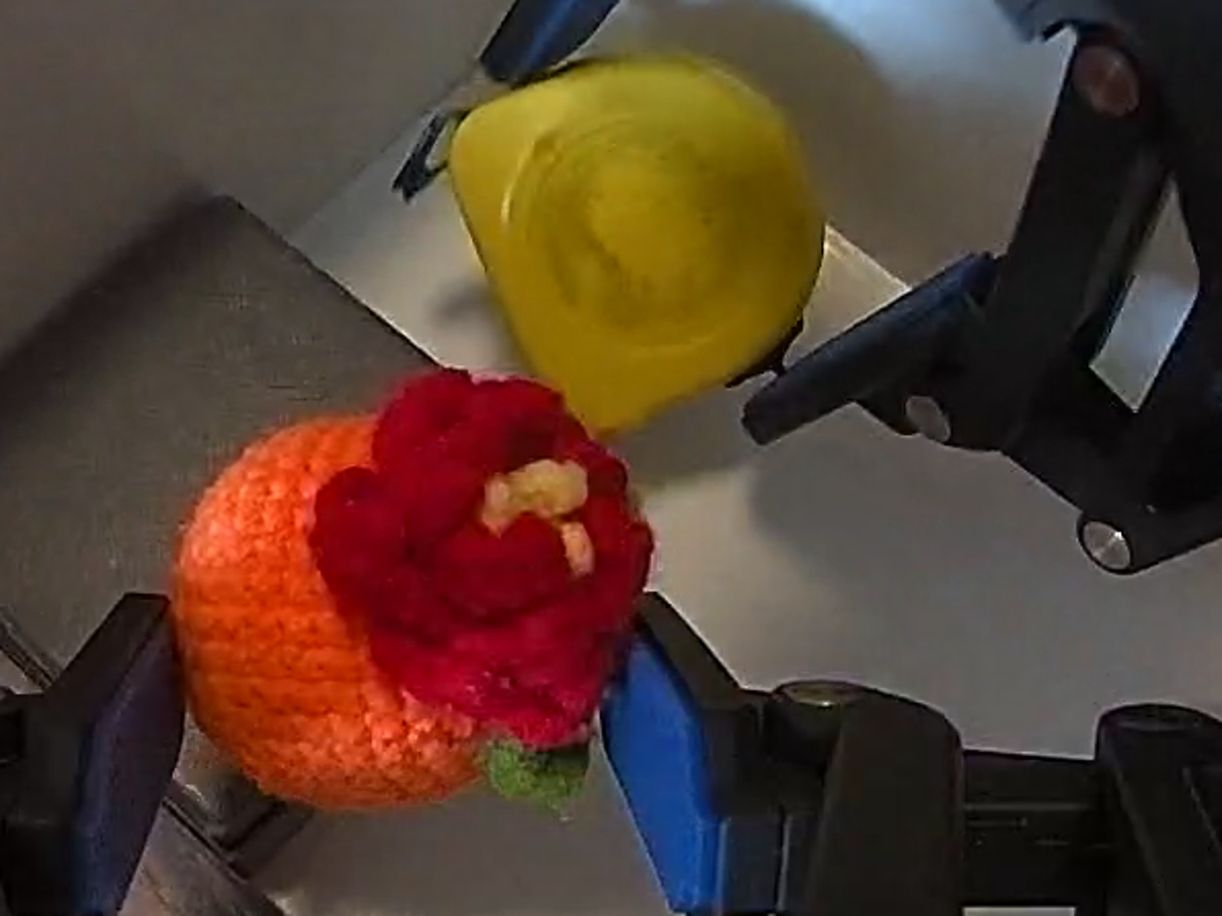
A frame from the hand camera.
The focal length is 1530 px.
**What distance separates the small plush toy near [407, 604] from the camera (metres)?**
0.129 metres

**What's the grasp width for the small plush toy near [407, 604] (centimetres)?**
4.4 centimetres

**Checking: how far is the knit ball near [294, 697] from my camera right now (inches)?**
5.3 inches

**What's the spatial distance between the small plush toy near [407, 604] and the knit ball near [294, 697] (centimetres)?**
1.5 centimetres

